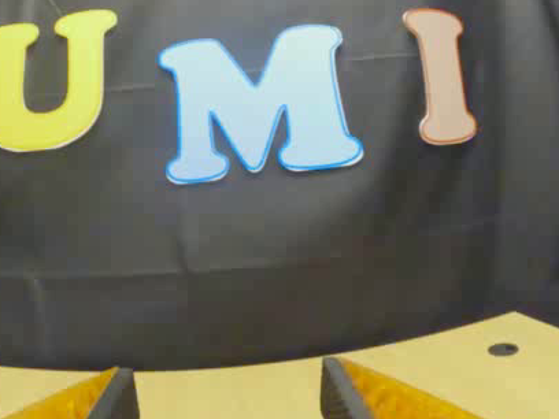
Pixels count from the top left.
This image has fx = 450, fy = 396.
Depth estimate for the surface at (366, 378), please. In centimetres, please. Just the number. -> 12.6
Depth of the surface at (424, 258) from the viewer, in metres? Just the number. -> 0.684
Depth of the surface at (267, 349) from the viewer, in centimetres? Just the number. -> 65.7
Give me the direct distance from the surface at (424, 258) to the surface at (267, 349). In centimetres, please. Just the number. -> 29.6
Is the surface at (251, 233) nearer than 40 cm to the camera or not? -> no
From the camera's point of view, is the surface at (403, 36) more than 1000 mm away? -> no
